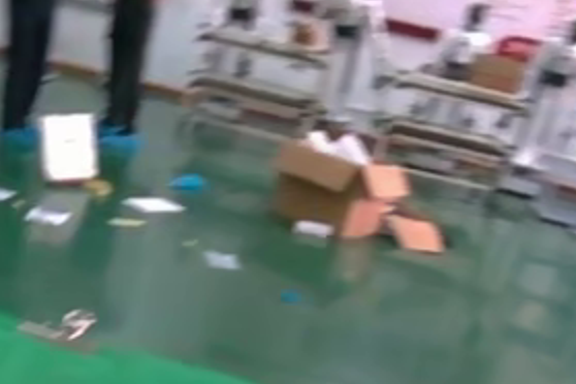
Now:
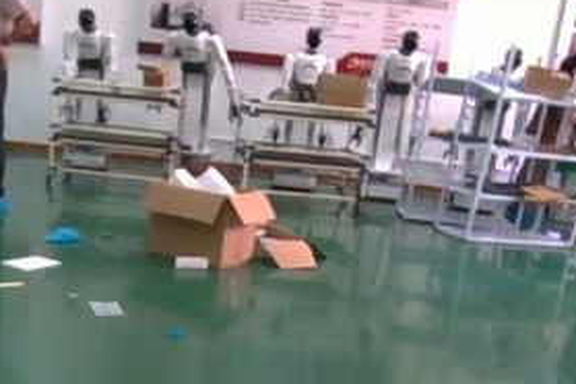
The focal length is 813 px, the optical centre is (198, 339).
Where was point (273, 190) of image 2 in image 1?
[406, 168]
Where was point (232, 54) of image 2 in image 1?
[386, 22]
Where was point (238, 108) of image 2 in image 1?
[384, 78]
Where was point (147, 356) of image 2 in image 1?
[254, 315]
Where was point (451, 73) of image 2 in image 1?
out of view
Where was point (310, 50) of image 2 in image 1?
[470, 27]
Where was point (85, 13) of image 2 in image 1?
out of view
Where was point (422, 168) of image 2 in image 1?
[566, 166]
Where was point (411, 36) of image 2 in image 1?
out of view
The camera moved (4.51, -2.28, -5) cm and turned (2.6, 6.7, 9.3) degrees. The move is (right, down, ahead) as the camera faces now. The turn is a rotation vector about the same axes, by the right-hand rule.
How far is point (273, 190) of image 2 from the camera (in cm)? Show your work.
In image 1: (406, 168)
Lens distortion: small
With the camera's turn undone = (406, 168) rotated by (-2.6, -6.7, -9.3) degrees = (280, 186)
Parallax in x = 280 - 273 = 7 px, too small to triangulate
Depth ~ 594.1 cm
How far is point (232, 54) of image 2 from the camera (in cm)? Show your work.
In image 1: (386, 22)
Lens distortion: small
With the camera's turn undone = (386, 22) rotated by (-2.6, -6.7, -9.3) degrees = (238, 51)
Parallax in x = 238 - 232 = 6 px, too small to triangulate
Depth ~ 571.7 cm
